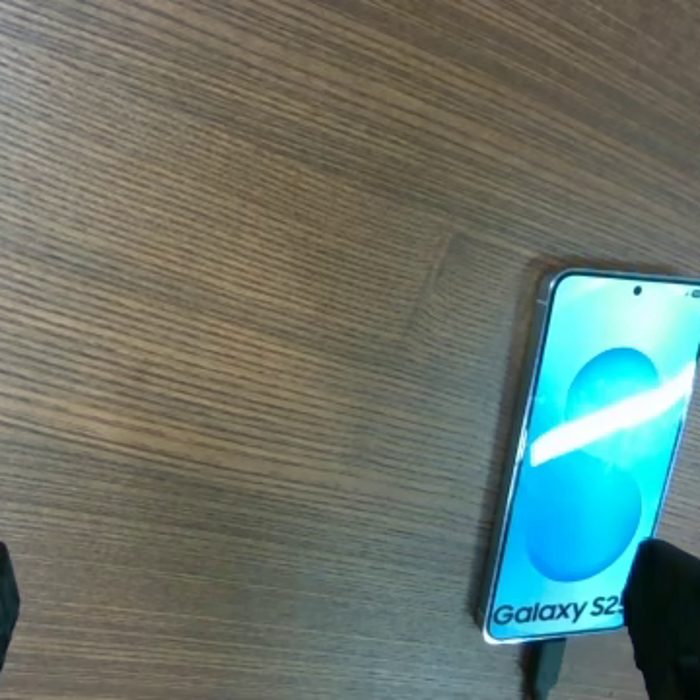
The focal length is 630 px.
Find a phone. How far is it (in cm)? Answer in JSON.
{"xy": [625, 319], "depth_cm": 22.2}
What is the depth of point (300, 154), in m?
0.185
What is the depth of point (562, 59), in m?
0.200
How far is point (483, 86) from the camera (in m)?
0.195
